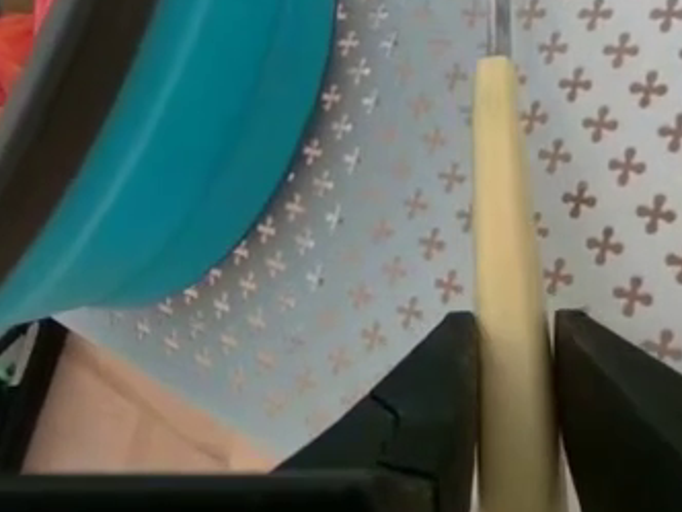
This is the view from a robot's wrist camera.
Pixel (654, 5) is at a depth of 12 centimeters.
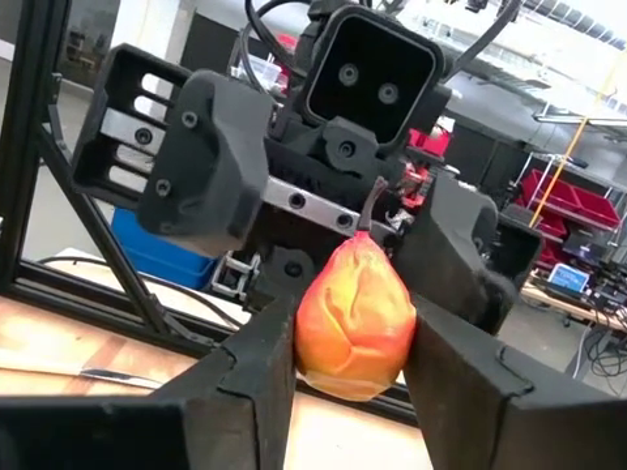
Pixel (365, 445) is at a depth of 53 centimeters.
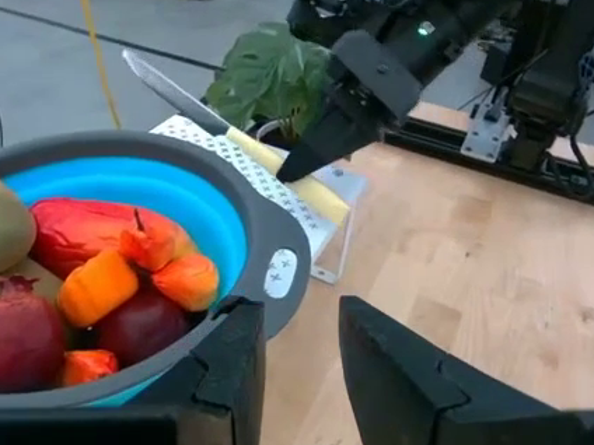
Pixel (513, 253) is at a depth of 57 centimeters.
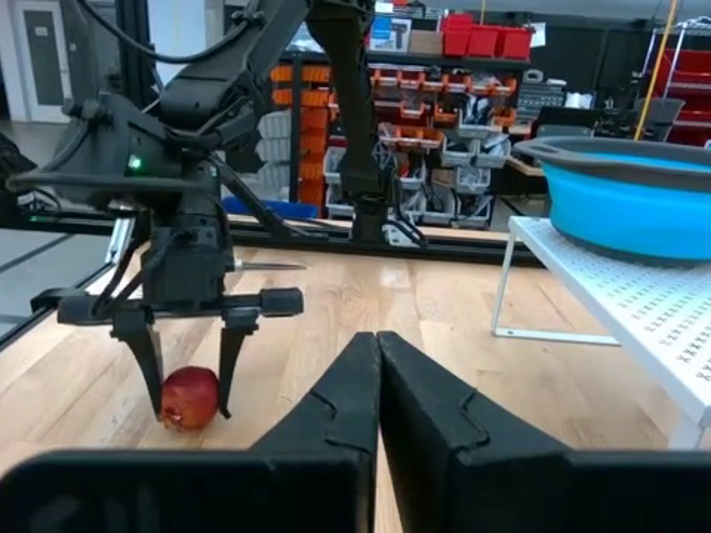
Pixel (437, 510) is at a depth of 6 centimeters.
